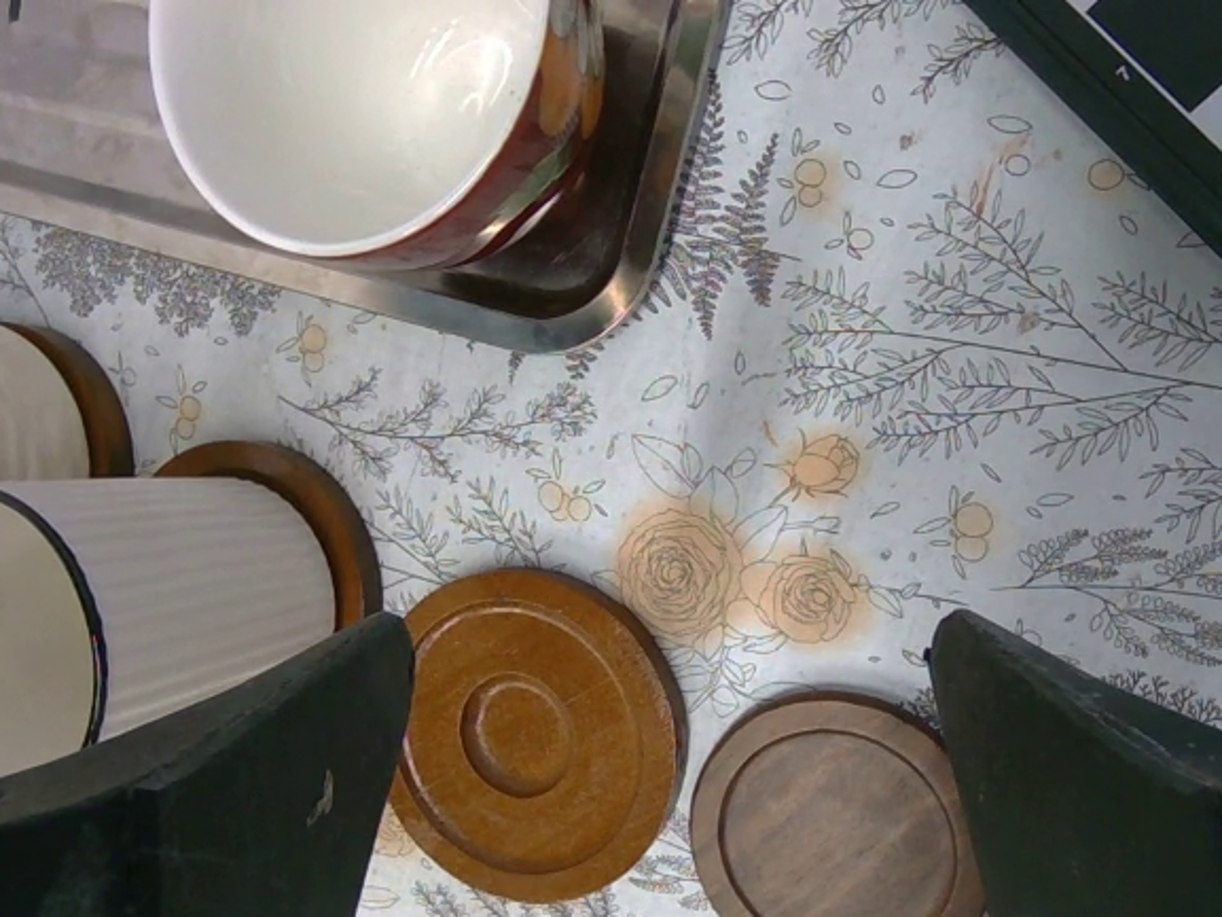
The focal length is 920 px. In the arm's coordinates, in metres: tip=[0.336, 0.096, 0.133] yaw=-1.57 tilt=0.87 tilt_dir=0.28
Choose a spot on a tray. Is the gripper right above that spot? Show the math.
Tray: at (3, 128)
Where the gripper would land: (811, 557)
Offset right in the image ≈ -0.316 m
Offset up in the image ≈ 0.163 m
Image right, in the arm's axes = (cos(yaw), sin(yaw)) = (cos(-1.57), sin(-1.57)) = (0.001, -1.000)
Image up, in the arm's axes = (-sin(yaw), cos(yaw)) = (1.000, 0.001)
Move = offset right * image right + offset up * image up = -0.316 * (0.001, -1.000) + 0.163 * (1.000, 0.001) = (0.163, 0.316) m
New position = tip + move = (0.336, 0.096) + (0.163, 0.316) = (0.499, 0.412) m
Length of the move = sqrt(0.163^2 + 0.316^2) = 0.356 m
Lined up (within 0.02 m)? 0.356 >= 0.02, so no
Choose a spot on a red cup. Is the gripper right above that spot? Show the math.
Red cup: at (384, 104)
Where the gripper would land: (811, 557)
Offset right in the image ≈ -0.128 m
Offset up in the image ≈ 0.140 m
Image right, in the arm's axes = (cos(yaw), sin(yaw)) = (cos(-1.57), sin(-1.57)) = (0.001, -1.000)
Image up, in the arm's axes = (-sin(yaw), cos(yaw)) = (1.000, 0.001)
Move = offset right * image right + offset up * image up = -0.128 * (0.001, -1.000) + 0.140 * (1.000, 0.001) = (0.140, 0.128) m
New position = tip + move = (0.336, 0.096) + (0.140, 0.128) = (0.476, 0.224) m
Length of the move = sqrt(0.140^2 + 0.128^2) = 0.190 m
Lined up (within 0.02 m)? 0.190 >= 0.02, so no
